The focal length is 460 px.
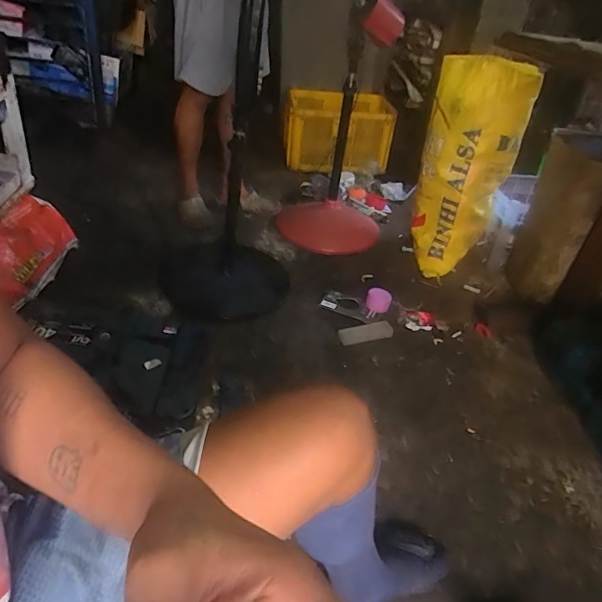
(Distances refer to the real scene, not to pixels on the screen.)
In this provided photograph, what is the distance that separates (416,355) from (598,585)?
60.7 cm

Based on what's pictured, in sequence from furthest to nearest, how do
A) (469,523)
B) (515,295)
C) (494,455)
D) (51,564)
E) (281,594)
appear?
(515,295), (494,455), (469,523), (51,564), (281,594)

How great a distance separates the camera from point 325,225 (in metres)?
1.787

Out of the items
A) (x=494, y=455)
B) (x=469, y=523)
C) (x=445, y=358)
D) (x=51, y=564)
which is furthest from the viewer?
(x=445, y=358)

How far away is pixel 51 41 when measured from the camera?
2.122 metres

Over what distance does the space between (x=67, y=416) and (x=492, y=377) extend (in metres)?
1.136

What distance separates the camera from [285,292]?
1.386 metres

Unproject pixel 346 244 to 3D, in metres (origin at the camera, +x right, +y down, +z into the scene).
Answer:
(0.171, -0.213, 1.749)

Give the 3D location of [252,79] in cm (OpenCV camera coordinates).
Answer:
(-13.0, -59.7, 125.4)

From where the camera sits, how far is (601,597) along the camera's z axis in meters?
0.810

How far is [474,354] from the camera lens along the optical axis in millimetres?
1270

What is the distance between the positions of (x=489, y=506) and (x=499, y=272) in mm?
940

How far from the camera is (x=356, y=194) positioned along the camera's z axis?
1929mm

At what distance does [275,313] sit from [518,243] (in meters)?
0.884

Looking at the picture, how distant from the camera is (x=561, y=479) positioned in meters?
0.990

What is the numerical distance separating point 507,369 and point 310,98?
151.4 centimetres

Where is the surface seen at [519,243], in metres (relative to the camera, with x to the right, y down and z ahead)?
(0.741, -0.194, 1.581)

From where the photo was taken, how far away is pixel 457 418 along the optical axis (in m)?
1.102

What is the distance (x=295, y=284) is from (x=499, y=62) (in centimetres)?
90.5

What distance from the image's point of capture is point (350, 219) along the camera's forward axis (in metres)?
1.760

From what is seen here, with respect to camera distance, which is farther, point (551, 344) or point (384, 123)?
point (384, 123)

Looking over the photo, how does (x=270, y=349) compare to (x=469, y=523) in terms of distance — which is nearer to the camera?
(x=469, y=523)

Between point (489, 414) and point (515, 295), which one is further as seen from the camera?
point (515, 295)
